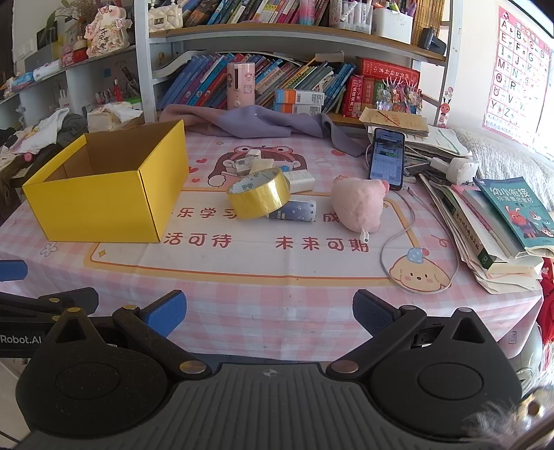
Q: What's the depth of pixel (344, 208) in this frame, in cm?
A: I'd estimate 36.4 cm.
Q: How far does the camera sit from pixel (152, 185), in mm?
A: Pixel (152, 185) sits about 318 mm away.
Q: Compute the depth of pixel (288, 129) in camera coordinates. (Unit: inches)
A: I'd estimate 26.3 in.
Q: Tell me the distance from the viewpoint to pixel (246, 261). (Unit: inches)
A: Somewhere near 13.1 in.
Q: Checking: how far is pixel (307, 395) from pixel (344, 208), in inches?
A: Best guess: 13.4 in.
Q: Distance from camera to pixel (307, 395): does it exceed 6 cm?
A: No
